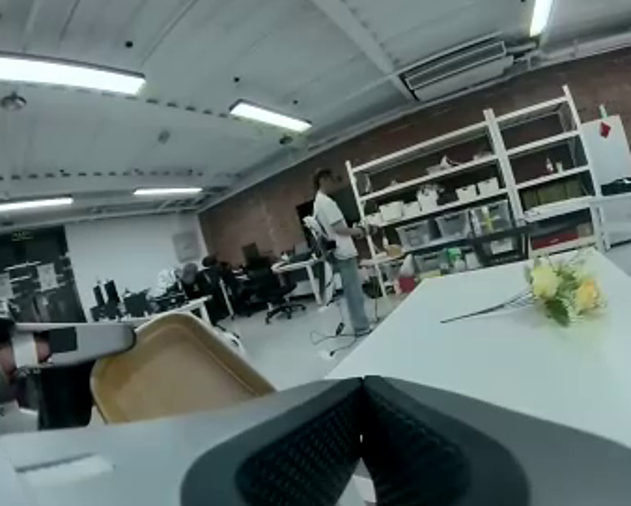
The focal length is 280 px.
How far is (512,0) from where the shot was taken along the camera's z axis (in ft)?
5.968

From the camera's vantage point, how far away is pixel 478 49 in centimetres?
246.8

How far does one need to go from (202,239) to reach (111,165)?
2597mm

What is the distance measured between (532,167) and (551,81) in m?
1.252

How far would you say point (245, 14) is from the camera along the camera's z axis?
1833mm

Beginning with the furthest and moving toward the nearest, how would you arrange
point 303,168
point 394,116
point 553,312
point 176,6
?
point 303,168 > point 394,116 > point 176,6 > point 553,312

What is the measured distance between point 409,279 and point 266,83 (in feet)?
9.410

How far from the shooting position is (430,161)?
368.7 centimetres

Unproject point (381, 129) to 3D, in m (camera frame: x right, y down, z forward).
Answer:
(0.996, -1.934, 4.094)

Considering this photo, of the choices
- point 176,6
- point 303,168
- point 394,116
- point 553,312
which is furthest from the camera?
point 303,168

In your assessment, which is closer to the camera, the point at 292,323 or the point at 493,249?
the point at 493,249

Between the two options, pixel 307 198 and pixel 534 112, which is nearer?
pixel 534 112

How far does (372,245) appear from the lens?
3.897 m

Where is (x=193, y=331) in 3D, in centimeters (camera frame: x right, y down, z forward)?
(-11.5, 7.3, 25.6)

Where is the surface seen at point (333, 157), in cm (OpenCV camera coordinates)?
(27.5, -161.8, 464.6)

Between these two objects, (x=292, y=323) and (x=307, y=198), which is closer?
(x=292, y=323)

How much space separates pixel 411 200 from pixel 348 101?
1.685m

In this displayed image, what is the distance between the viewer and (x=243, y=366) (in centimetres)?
23.6

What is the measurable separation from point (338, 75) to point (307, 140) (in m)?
1.781

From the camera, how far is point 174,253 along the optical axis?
18.475 feet

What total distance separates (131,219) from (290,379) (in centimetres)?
484.1

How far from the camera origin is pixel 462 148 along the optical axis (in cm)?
340.1

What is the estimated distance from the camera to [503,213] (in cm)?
266.3
